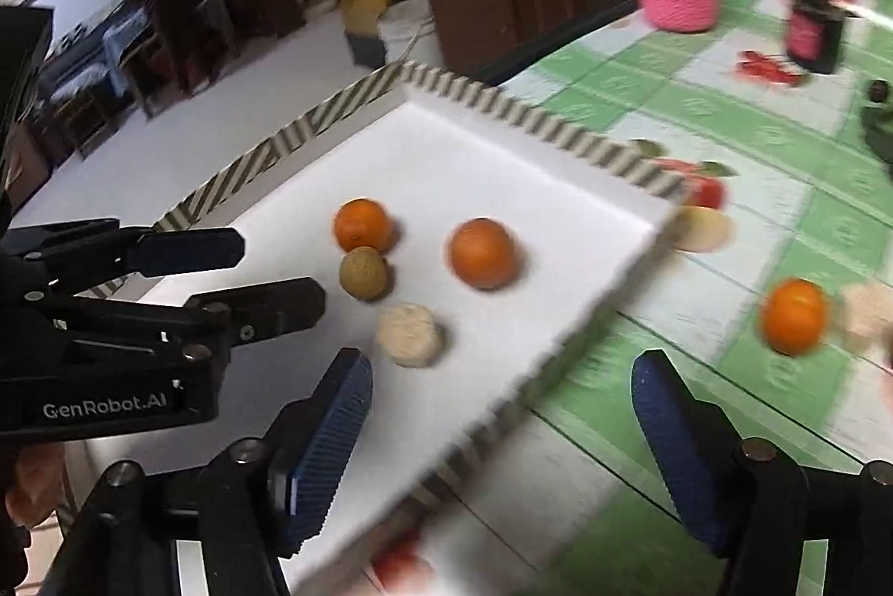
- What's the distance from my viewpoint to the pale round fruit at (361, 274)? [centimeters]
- about 21.2 cm
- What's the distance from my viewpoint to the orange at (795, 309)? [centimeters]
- about 16.3 cm
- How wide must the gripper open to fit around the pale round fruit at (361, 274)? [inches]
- about 1.0 in
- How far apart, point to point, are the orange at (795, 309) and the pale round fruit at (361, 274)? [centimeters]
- about 19.1 cm
